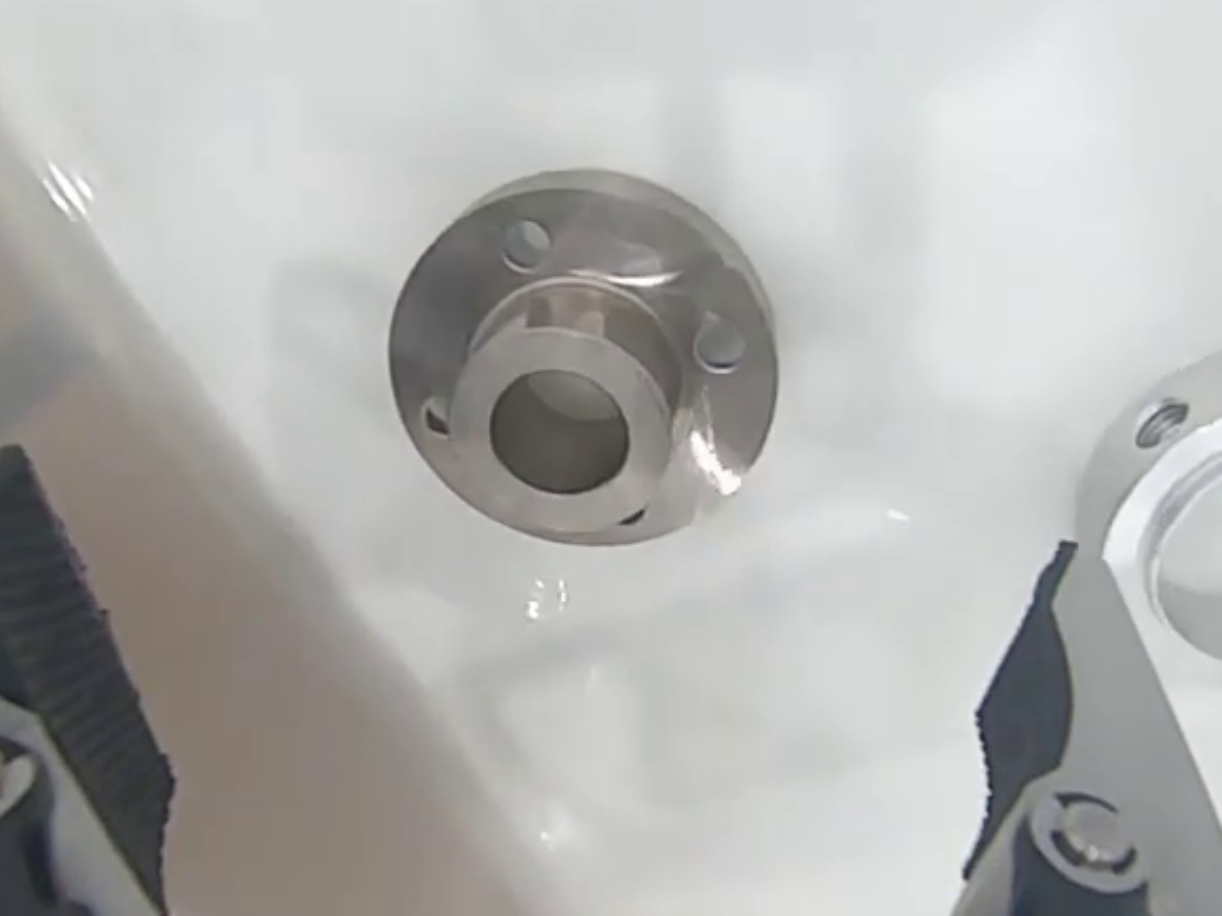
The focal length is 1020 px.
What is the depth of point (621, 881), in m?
0.21
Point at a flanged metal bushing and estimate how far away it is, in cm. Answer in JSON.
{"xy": [585, 355], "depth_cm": 13.3}
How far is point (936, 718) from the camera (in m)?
0.17
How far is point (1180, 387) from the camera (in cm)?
13.4
